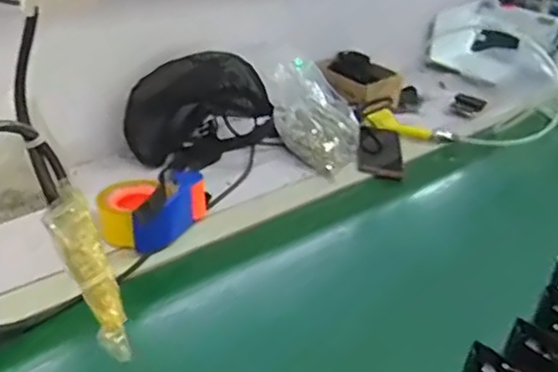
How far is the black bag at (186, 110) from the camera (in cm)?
107.1
